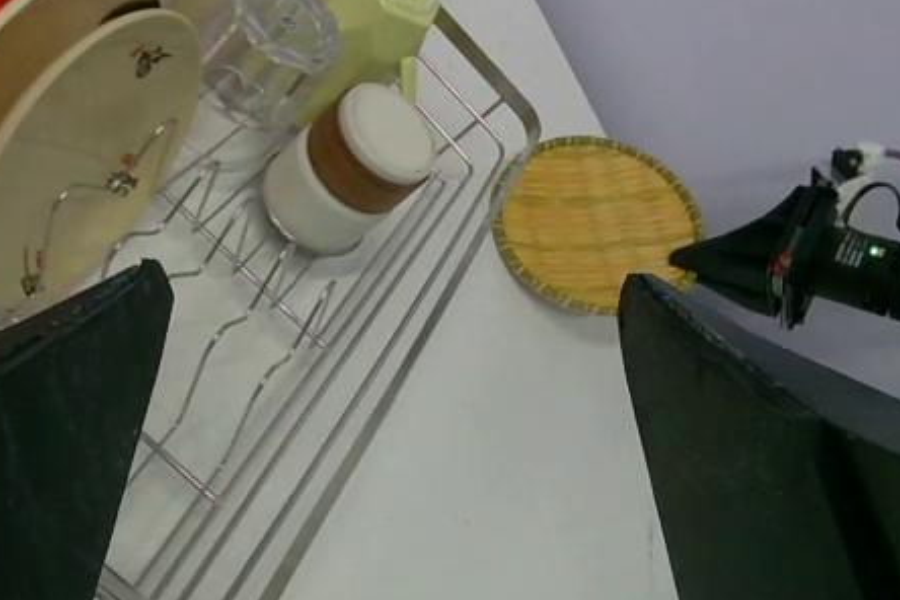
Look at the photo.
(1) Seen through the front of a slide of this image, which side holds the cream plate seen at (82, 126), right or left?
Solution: Left.
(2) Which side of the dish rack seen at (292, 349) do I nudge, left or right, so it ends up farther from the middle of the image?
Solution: Right.
